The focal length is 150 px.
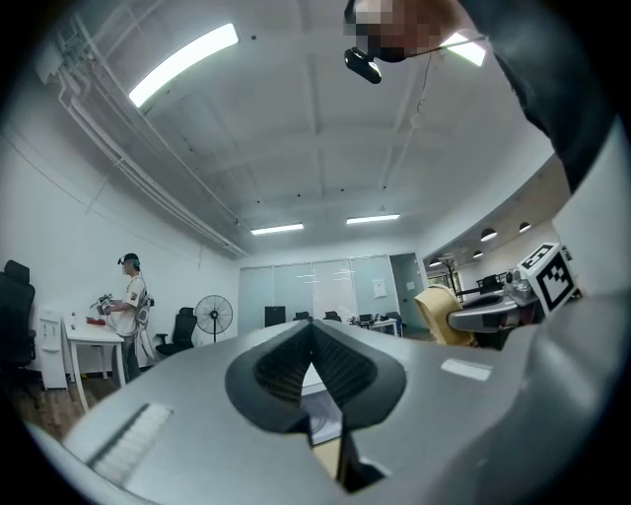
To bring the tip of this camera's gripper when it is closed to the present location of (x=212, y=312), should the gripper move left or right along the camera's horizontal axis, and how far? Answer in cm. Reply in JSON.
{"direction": "left", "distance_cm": 218.9}

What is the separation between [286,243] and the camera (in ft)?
15.808

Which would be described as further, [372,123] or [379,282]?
[379,282]

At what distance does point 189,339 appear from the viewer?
2039 mm

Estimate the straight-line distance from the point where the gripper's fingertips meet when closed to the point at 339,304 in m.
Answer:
4.114

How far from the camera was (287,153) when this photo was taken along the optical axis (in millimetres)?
2604

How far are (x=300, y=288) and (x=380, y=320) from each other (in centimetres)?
227.3

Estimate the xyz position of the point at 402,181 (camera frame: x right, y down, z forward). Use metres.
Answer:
(2.325, -1.850, 3.384)

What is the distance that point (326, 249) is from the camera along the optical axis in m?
4.629

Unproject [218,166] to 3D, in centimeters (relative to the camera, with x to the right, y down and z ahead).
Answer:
(-202.5, -181.0, 256.1)

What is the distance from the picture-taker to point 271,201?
3841mm

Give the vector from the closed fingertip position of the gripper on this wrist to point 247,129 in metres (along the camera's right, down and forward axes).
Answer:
(-1.162, -2.176, 1.913)

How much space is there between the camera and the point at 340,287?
4111 millimetres

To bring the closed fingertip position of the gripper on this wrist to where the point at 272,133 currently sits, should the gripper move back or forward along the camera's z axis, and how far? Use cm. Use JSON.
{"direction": "forward", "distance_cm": 207.6}

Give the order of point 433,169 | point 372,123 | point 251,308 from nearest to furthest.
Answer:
1. point 372,123
2. point 433,169
3. point 251,308

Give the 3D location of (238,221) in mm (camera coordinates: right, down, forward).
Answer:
(-1710, -684, 3082)

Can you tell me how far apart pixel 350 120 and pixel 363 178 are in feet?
4.759

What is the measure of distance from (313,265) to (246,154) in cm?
331.3

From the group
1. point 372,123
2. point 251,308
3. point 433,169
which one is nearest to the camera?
point 372,123

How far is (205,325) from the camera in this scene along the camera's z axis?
2513 millimetres

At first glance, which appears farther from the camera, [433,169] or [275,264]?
[275,264]

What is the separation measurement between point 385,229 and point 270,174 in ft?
13.144

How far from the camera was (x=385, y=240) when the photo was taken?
457.9 cm

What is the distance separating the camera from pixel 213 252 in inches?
143.81

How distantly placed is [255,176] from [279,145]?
3.060 feet

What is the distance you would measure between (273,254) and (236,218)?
187.8 centimetres

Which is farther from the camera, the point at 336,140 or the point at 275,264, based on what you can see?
the point at 275,264
